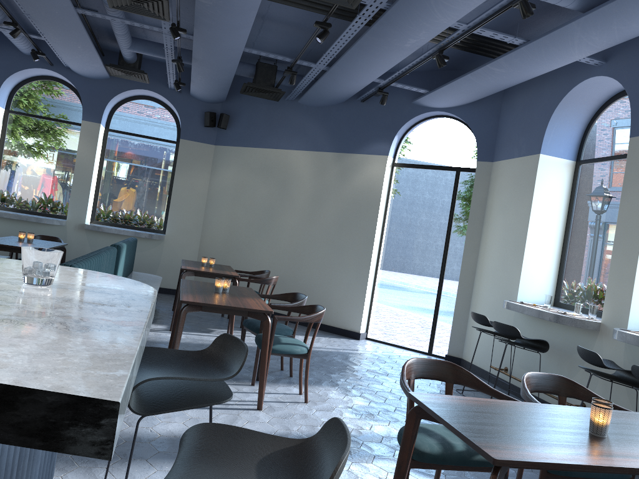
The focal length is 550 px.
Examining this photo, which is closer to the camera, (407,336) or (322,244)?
(407,336)

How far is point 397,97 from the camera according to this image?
794 centimetres

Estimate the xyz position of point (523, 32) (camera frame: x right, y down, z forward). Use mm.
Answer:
(2214, -2241, 5996)

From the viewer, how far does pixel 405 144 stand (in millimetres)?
8045

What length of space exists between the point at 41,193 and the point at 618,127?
28.6 ft

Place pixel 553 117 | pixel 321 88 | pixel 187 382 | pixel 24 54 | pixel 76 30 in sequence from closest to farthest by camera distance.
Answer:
1. pixel 187 382
2. pixel 553 117
3. pixel 76 30
4. pixel 321 88
5. pixel 24 54

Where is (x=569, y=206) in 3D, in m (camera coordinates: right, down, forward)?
(2.86, -0.38, 6.34)

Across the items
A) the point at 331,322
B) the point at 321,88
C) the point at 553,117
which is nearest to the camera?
the point at 553,117

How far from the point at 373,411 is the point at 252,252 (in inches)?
192

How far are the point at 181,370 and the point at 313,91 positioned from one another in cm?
662

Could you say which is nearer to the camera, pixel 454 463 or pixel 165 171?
pixel 454 463

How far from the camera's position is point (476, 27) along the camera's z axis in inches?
196

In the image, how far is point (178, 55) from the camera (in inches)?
286

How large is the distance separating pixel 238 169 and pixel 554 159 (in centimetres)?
508

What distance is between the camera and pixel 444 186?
7697 millimetres

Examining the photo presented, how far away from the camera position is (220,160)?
9558mm

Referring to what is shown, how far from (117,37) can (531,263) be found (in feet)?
19.7

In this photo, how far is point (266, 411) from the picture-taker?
419 centimetres

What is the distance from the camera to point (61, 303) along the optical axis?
4.49 ft

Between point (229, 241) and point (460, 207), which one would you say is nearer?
point (460, 207)

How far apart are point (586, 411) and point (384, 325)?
5.46 m

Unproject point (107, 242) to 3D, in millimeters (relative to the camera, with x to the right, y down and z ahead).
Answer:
(-3558, 47, 9295)

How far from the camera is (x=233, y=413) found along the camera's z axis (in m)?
4.02
